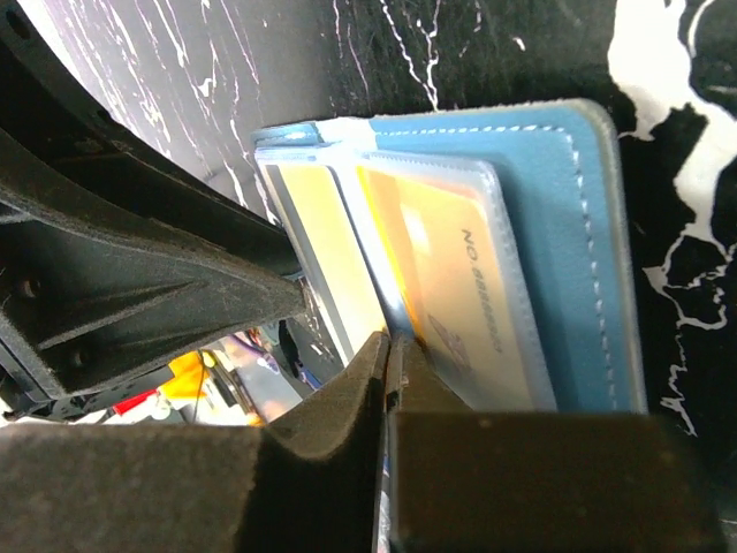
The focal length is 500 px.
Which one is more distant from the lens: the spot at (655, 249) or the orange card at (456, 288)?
The orange card at (456, 288).
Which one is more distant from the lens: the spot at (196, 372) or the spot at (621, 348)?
The spot at (196, 372).
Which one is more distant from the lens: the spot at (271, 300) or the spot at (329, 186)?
The spot at (271, 300).
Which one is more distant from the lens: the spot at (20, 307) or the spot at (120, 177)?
The spot at (120, 177).
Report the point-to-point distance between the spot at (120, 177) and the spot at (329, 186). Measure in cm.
Approx. 8.0 cm.
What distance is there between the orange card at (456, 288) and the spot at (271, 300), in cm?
Approx. 8.7 cm.
